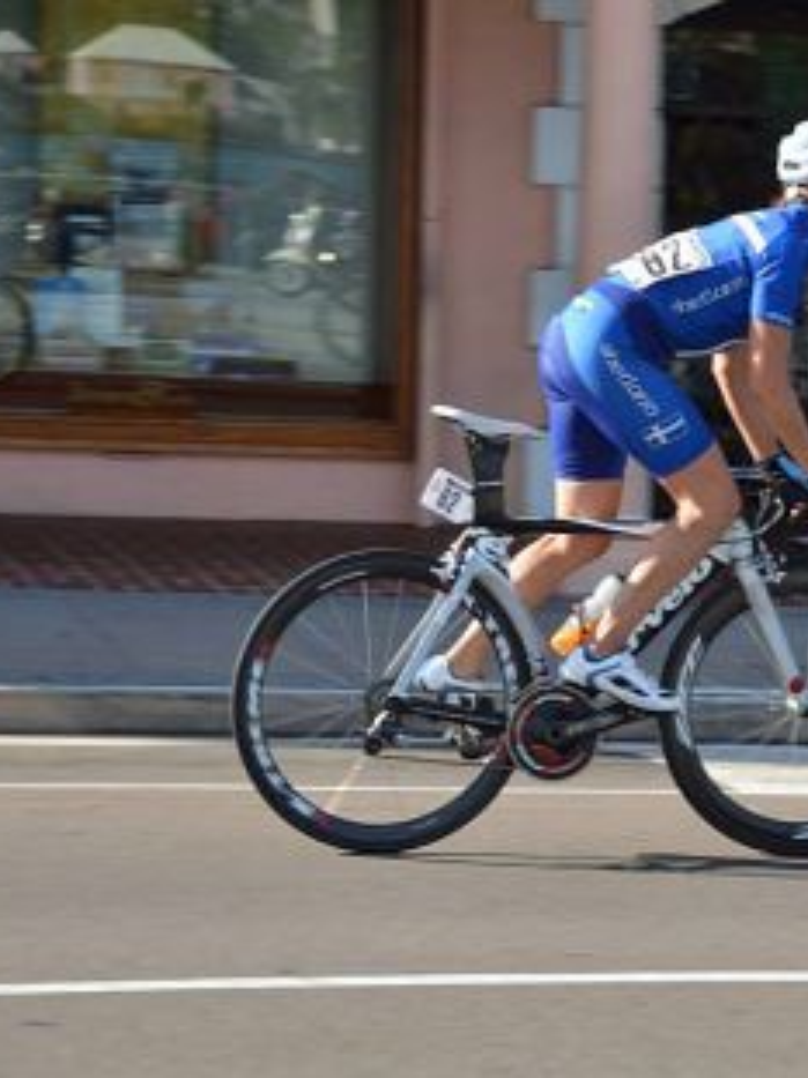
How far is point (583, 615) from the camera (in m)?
16.156
